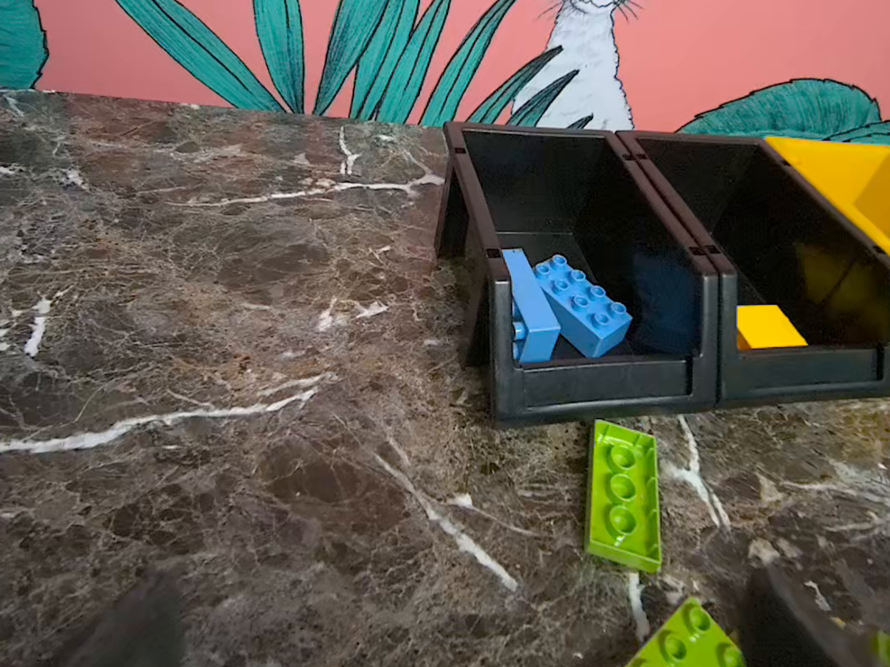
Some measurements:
[request] Counting pixel rows from the top of the image, which of the yellow brick located at x=766, y=328 or the green brick located at x=625, y=505 has the higher row index?
[reply] the green brick
[request] Nudging the green brick located at x=625, y=505 so it sits nearer the image's vertical centre line means moving it which way, right or left?
[reply] left
[request] Suppose the picture is reflected across a vertical line. Would the yellow brick located at x=766, y=328 then sit to the left or right of the green brick located at x=625, y=505?
[reply] left
[request] If the photo is revealed on screen with a downward wipe, which of the yellow brick located at x=766, y=328 or the green brick located at x=625, y=505 shows up first?
[reply] the yellow brick
